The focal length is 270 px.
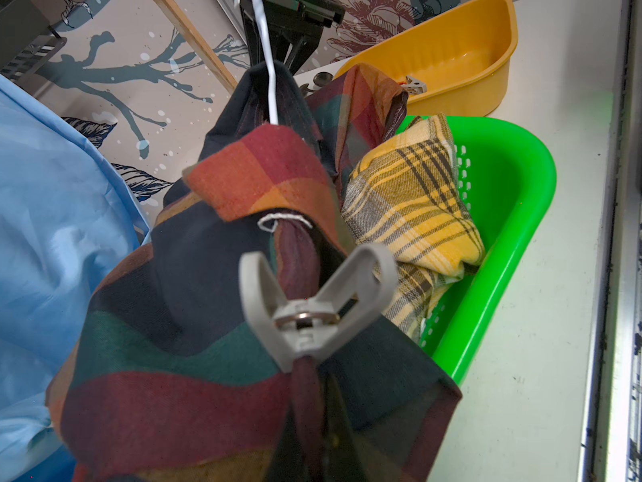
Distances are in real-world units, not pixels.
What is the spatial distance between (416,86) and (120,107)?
0.613m

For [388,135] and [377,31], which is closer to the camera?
[388,135]

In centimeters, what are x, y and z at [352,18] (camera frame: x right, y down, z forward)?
(7.0, -47.9, 61.6)

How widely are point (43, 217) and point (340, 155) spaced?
374 millimetres

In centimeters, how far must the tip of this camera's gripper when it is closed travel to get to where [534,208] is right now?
16.5

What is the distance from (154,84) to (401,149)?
662 millimetres

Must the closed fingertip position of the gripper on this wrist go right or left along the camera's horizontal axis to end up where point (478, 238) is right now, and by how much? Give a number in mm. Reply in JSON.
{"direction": "right", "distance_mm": 123}

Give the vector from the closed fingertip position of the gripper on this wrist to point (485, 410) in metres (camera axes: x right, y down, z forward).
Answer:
(0.127, 0.070, 0.114)

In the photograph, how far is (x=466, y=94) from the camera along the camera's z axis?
0.303m

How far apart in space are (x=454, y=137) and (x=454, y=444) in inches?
8.93

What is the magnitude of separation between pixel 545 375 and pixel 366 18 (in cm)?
69.0

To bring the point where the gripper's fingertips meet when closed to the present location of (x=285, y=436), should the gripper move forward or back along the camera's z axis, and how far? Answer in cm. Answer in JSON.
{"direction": "back", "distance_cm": 2.7}

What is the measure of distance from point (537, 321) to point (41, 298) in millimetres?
500

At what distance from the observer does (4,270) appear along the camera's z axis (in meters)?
0.271

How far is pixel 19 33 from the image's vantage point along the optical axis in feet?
1.099

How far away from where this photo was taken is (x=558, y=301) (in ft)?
0.731

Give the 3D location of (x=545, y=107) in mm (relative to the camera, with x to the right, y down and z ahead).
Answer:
(248, -139, 310)

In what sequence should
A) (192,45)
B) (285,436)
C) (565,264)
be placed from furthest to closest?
(192,45)
(565,264)
(285,436)

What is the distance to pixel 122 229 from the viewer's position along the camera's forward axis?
40.5cm

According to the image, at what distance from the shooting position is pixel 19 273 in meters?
0.280

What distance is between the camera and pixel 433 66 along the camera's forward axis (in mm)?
429

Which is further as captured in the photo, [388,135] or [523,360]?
[388,135]

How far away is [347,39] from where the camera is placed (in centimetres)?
65.9

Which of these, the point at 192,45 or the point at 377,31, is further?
the point at 377,31

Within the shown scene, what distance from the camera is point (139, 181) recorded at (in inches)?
24.25

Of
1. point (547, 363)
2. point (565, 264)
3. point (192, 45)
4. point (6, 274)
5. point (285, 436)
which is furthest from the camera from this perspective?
point (192, 45)

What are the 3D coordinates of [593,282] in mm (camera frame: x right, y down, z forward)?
(209, 30, 219)
